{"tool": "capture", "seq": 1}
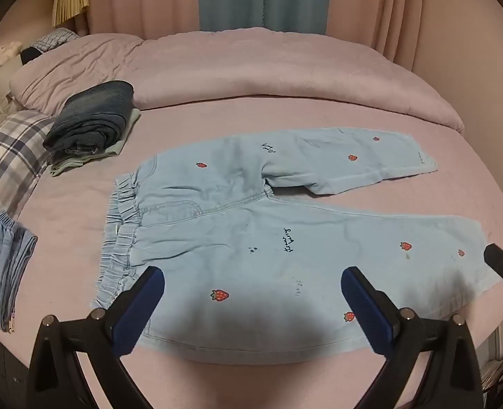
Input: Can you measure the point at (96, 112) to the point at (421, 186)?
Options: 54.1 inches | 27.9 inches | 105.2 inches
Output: 27.9 inches
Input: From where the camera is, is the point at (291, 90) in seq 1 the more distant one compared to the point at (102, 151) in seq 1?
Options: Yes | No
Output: Yes
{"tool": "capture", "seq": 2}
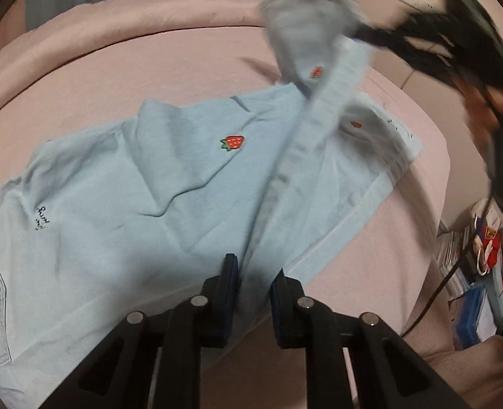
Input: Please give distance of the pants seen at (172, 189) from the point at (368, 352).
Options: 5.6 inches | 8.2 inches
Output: 5.6 inches
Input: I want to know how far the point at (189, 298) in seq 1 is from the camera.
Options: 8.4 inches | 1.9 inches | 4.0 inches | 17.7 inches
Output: 8.4 inches
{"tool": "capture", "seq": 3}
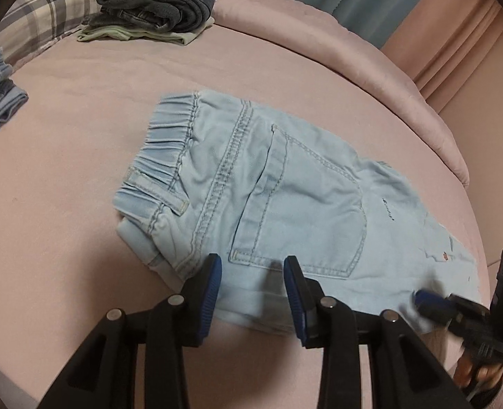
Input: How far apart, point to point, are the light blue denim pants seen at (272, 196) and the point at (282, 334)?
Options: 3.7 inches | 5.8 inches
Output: 3.7 inches
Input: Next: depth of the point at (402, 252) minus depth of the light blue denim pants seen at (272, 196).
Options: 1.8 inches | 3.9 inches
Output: 1.8 inches
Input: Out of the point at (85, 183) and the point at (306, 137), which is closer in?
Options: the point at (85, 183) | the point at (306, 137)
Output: the point at (85, 183)
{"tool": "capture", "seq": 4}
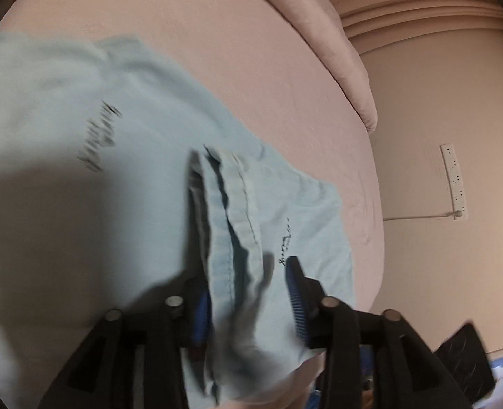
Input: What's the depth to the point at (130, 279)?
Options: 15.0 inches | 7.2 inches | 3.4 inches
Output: 3.4 inches
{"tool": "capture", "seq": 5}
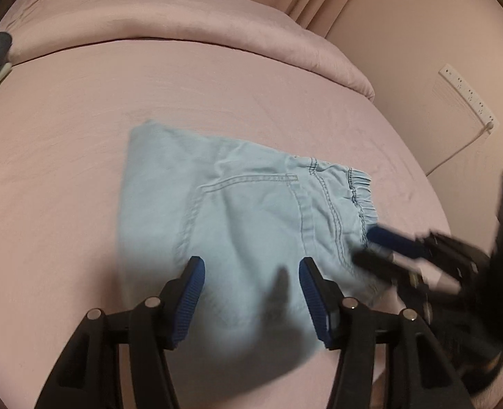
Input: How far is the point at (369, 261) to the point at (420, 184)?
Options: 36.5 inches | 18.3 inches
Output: 18.3 inches
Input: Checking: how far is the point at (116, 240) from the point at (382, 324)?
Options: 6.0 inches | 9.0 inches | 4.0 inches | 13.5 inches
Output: 6.0 inches
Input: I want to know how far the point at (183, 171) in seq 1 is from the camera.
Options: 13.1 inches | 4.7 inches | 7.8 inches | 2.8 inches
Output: 13.1 inches
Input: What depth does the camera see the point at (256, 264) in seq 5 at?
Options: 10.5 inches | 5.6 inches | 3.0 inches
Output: 5.6 inches
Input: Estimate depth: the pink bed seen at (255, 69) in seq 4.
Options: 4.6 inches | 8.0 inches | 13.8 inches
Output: 8.0 inches
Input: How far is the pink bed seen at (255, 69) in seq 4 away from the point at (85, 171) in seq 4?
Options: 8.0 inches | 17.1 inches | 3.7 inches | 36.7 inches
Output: 8.0 inches
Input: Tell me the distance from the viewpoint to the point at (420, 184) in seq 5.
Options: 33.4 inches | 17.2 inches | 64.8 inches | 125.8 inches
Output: 17.2 inches
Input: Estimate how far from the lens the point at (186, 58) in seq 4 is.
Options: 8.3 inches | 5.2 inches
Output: 5.2 inches
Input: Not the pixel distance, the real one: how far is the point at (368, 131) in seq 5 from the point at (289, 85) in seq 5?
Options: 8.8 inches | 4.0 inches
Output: 8.8 inches
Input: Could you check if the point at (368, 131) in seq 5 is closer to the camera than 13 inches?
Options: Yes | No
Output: No
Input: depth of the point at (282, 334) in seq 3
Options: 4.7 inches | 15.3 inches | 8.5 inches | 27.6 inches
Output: 4.7 inches
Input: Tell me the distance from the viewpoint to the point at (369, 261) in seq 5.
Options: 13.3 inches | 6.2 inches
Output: 6.2 inches
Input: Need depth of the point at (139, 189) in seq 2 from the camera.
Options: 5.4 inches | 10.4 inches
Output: 5.4 inches
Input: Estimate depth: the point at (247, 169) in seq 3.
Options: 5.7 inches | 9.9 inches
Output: 5.7 inches
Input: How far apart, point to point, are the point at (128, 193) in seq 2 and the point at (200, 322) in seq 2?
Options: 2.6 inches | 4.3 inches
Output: 4.3 inches
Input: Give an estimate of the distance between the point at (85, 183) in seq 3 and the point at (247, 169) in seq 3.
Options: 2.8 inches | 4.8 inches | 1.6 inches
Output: 4.8 inches
